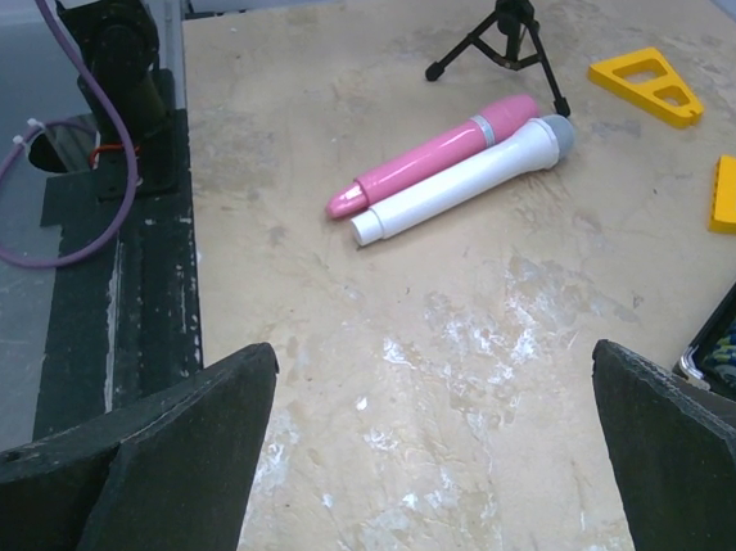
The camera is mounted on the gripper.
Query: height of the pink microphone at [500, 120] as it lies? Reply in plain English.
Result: I'd say 0.041 metres.
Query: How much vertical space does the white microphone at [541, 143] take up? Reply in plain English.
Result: It's 0.046 metres tall.
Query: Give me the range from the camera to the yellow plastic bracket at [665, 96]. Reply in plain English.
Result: It's roughly 0.625 metres from the lens.
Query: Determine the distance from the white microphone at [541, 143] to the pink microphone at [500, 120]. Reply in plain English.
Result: Just about 0.050 metres.
